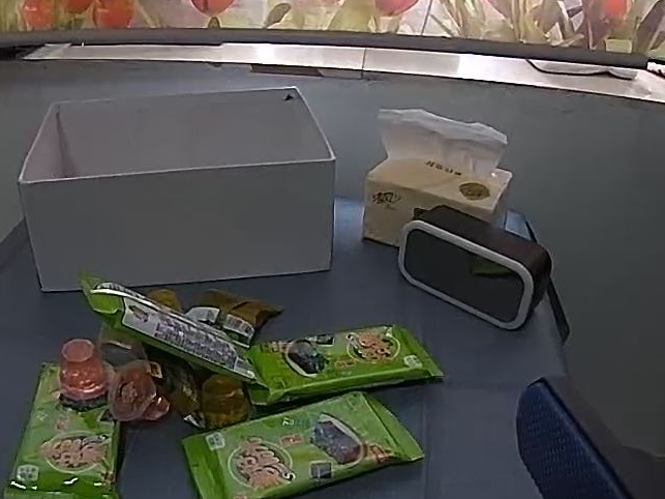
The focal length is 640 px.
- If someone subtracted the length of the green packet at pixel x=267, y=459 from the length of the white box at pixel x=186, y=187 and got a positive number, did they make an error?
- No.
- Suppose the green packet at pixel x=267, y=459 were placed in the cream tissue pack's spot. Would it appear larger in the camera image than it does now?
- No.
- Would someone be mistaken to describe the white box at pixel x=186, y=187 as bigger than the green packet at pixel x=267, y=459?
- No.
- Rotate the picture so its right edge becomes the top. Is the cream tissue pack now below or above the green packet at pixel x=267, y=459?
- Above.
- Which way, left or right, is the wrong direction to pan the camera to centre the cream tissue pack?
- Left.
